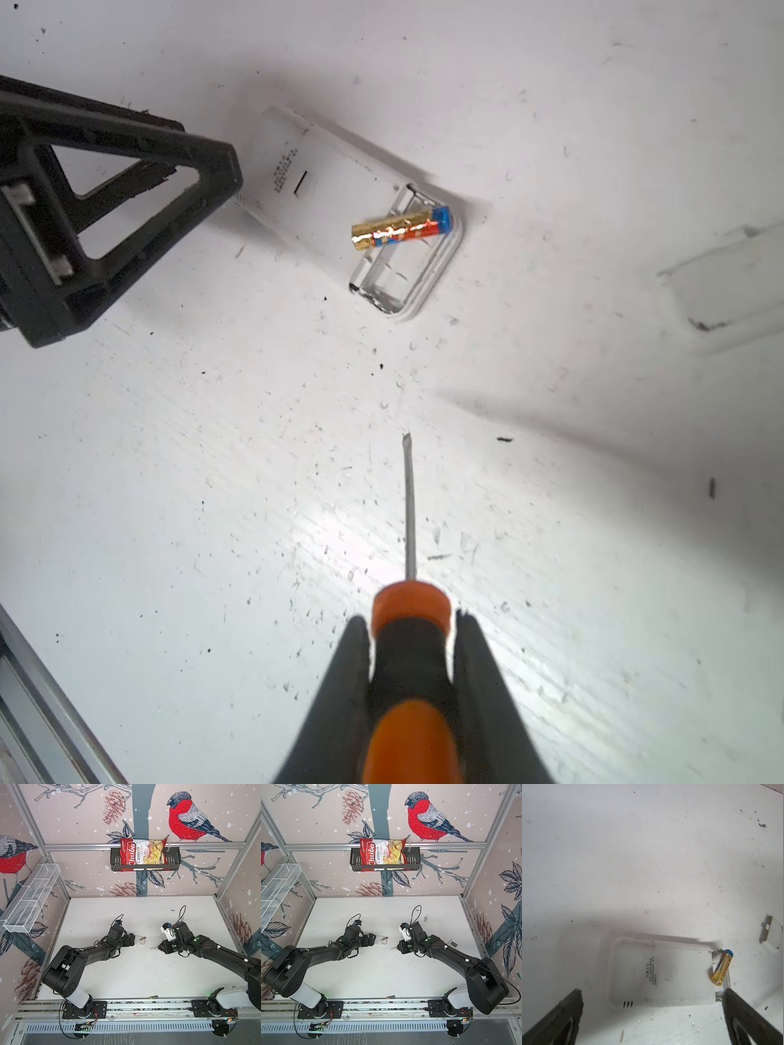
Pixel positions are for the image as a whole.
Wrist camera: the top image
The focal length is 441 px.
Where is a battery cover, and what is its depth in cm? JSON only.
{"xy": [766, 279], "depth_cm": 14.2}
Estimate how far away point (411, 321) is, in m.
0.202
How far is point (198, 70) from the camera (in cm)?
28.0
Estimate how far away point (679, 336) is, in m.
0.153
